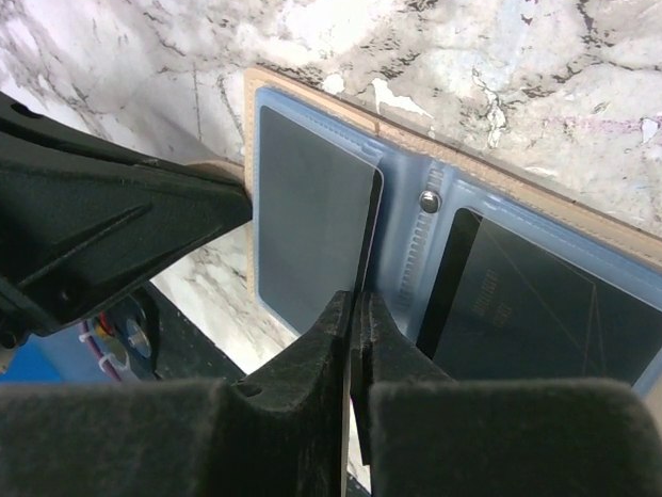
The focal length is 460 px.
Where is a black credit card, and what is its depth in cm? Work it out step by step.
Pixel: (527, 320)
Endpoints: (436, 279), (631, 383)
Size in the image = √((631 − 436)² + (383 − 279)²) = 221 px
Actual size ≈ 5.5 cm
Distance = focal length × actual size ÷ size in the image = 460 × 5.5 ÷ 221 = 11.4 cm
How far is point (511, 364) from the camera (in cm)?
12.8
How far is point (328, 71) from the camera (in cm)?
13.9
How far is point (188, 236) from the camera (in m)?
0.17
